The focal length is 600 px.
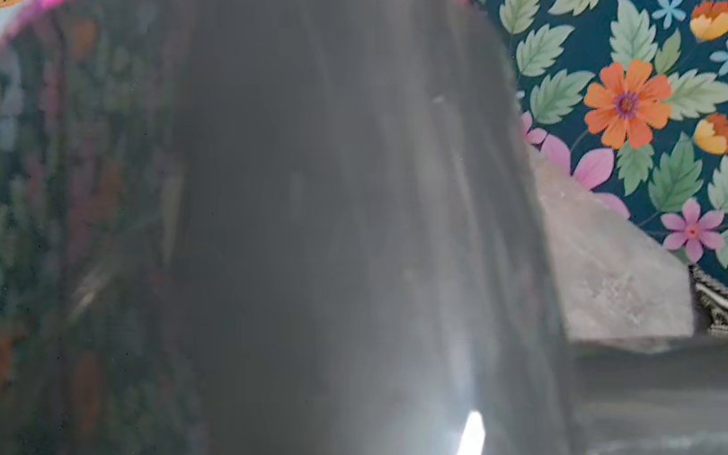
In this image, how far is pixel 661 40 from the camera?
652 mm

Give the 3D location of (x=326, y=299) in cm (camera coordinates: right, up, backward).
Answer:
(-0.4, -0.6, -5.4)

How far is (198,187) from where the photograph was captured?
55 mm

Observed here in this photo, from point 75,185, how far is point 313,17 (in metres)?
0.03

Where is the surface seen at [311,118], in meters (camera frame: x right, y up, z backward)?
(-0.005, 0.009, -0.058)

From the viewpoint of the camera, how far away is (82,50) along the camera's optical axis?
0.06m

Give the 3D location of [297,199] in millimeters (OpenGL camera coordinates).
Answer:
(-6, 2, -56)

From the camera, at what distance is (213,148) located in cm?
5.5

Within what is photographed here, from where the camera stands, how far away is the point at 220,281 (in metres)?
0.05

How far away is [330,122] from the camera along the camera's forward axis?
0.06m

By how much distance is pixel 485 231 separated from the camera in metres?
0.07

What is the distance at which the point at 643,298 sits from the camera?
22.53 inches

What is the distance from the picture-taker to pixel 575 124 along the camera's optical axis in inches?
28.65
